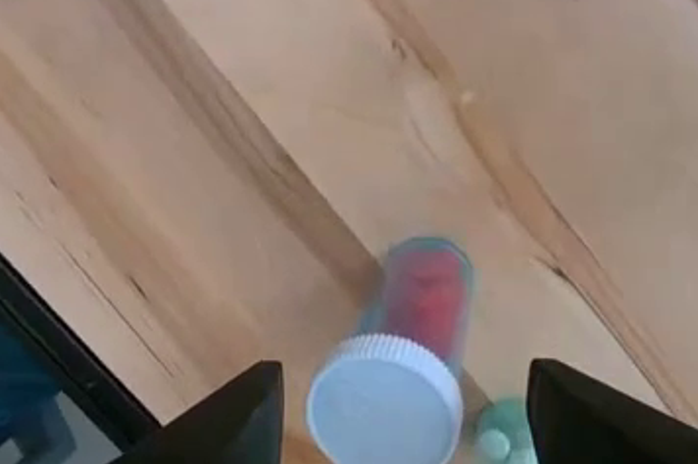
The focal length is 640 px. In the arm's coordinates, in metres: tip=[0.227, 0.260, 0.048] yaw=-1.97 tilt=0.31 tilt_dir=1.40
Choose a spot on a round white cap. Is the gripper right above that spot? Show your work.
Round white cap: pixel (383, 402)
Going straight down, the gripper lands at: (424, 369)
Gap right in the image ≈ -0.007 m
Gap up in the image ≈ -0.007 m
Image right, in the arm's axes = (cos(yaw), sin(yaw)) = (cos(-1.97), sin(-1.97)) = (-0.389, -0.921)
Image up, in the arm's axes = (-sin(yaw), cos(yaw)) = (0.921, -0.389)
Move = gap right * image right + gap up * image up = -0.007 * (-0.389, -0.921) + (-0.007) * (0.921, -0.389) = (-0.004, 0.009) m
Goal = tip + move = (0.227, 0.260) + (-0.004, 0.009) = (0.223, 0.269) m
Distance to move = sqrt((-0.004)^2 + 0.009^2) = 0.010 m
Lined up (within 0.02 m)? 0.010 < 0.02, so yes
